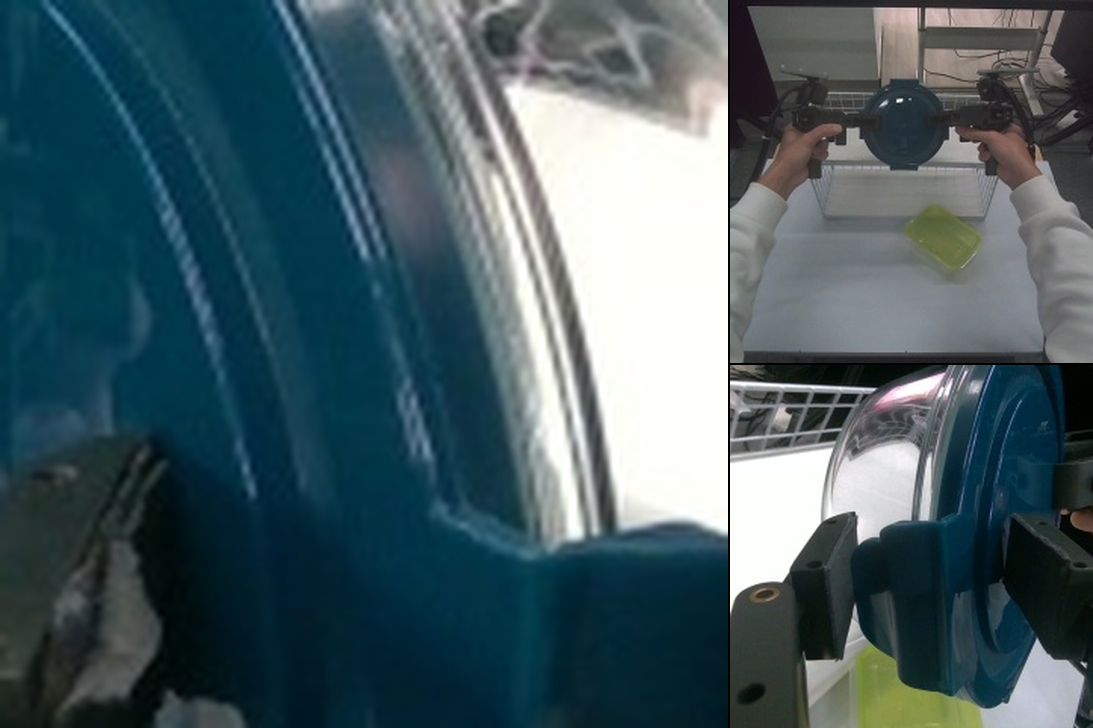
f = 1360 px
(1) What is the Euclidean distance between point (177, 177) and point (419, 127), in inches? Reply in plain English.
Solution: I get 0.8 inches.
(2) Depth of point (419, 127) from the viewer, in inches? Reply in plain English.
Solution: Around 3.4 inches.
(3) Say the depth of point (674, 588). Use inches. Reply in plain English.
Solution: The depth is 3.0 inches.
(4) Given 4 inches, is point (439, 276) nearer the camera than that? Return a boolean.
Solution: true
